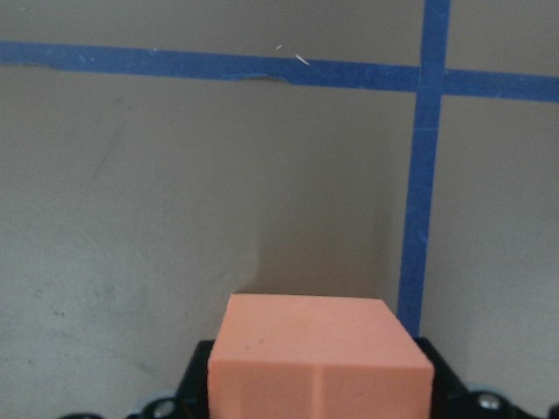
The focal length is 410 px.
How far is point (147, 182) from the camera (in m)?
0.162
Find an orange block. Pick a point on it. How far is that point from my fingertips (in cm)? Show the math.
Where the fingertips would meet: at (311, 356), depth ≈ 16.0 cm
Orange block: at (293, 357), depth ≈ 11.1 cm
Ahead = object depth − fingertip depth = 11.1 − 16.0 = -4.9 cm
Right of the fingertips ≈ -0.9 cm
Down from the fingertips ≈ -1.8 cm
Total distance = √(ahead² + right² + down²) = √((-4.9)² + (-0.9)² + (-1.8)²) = 5.3 cm
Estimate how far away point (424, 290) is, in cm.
16.7
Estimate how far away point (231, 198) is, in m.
0.163
